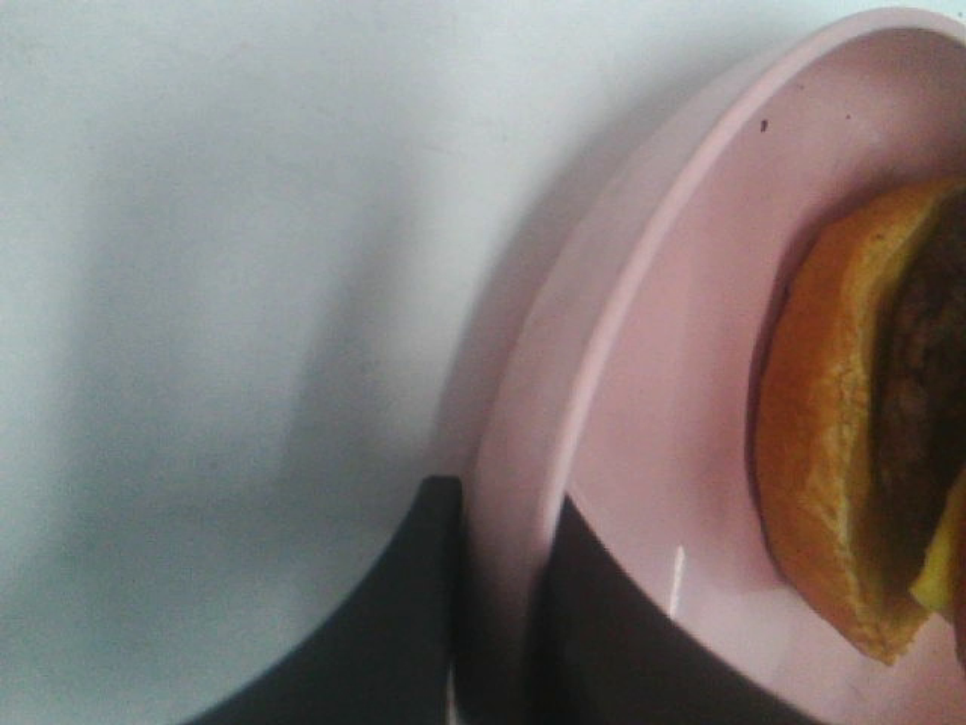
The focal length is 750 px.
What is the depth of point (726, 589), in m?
0.15
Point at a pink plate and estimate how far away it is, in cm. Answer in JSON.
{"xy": [628, 385], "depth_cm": 13.5}
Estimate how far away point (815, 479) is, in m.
0.14
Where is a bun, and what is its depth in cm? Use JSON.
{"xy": [823, 512], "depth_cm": 13.7}
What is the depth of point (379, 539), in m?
0.12
